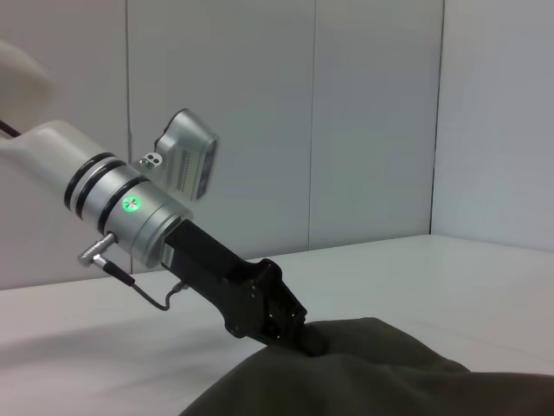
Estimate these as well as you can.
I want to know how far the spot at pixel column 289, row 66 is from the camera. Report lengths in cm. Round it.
about 100 centimeters

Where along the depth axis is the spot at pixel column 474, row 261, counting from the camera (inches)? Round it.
about 39 inches

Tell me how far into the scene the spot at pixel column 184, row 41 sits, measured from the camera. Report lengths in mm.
about 864 millimeters

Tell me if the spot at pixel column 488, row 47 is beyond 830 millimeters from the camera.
yes

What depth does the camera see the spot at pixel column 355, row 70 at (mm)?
about 1108 millimeters

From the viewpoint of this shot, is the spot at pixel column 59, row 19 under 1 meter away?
yes

